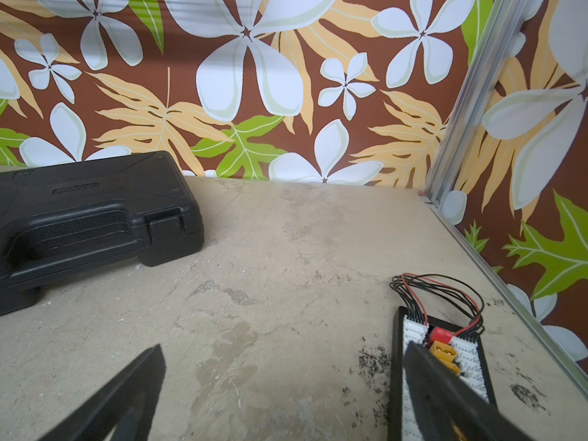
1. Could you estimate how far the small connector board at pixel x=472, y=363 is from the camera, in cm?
About 20.2 cm.
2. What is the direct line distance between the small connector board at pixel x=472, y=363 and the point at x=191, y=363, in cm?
About 22.5 cm.
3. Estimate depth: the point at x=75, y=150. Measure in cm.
About 47.9 cm.
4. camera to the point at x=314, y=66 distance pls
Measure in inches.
About 16.4 in.
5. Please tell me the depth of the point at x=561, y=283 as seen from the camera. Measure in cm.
About 30.6 cm.
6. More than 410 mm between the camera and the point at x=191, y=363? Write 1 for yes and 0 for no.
0
